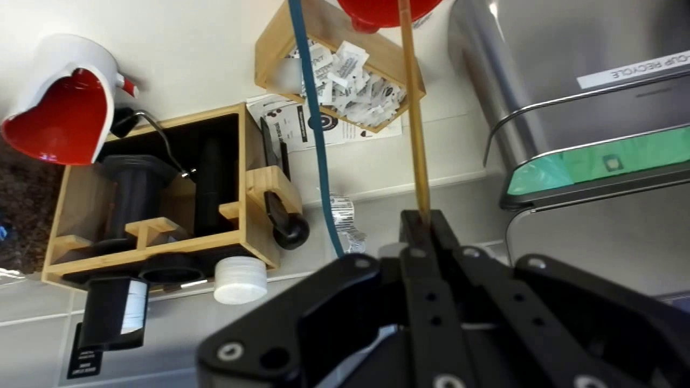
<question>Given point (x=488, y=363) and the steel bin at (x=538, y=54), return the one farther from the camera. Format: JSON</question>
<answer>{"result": "steel bin at (x=538, y=54)"}</answer>
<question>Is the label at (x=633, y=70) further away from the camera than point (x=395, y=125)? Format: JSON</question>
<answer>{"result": false}</answer>
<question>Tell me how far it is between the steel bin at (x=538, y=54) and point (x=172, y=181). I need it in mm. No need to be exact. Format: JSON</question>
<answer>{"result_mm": 521}</answer>
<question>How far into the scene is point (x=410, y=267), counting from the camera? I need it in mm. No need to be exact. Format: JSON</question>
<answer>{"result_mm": 117}</answer>
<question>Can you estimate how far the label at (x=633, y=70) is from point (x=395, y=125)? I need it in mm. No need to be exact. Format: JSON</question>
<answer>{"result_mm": 315}</answer>
